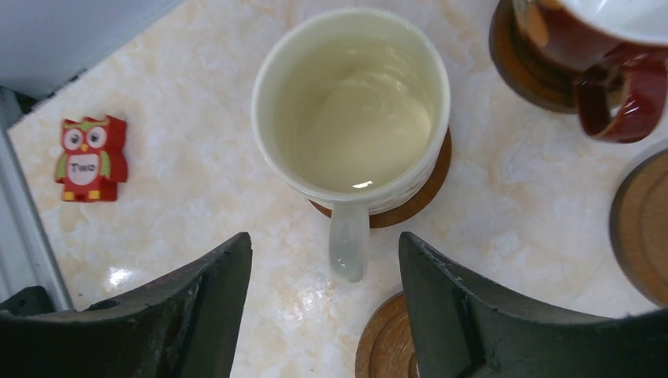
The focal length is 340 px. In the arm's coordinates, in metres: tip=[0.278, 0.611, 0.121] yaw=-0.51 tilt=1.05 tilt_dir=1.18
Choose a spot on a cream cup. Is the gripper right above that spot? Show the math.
Cream cup: pixel (354, 102)
Going straight down, the gripper lands at: (330, 239)
Error right in the picture ≈ 0.008 m
Error up in the picture ≈ 0.080 m
Picture right, in the arm's axes = (cos(yaw), sin(yaw)) = (cos(-0.51), sin(-0.51)) = (0.873, -0.488)
Picture up, in the arm's axes = (-sin(yaw), cos(yaw)) = (0.488, 0.873)
Move = error right × picture right + error up × picture up = 0.008 × (0.873, -0.488) + 0.080 × (0.488, 0.873) = (0.046, 0.066) m
New position = tip + move = (0.278, 0.611) + (0.046, 0.066) = (0.324, 0.677) m
Length of the move = √(0.046² + 0.066²) = 0.080 m
Lined up (within 0.02 m)? 0.080 ≥ 0.02, so no
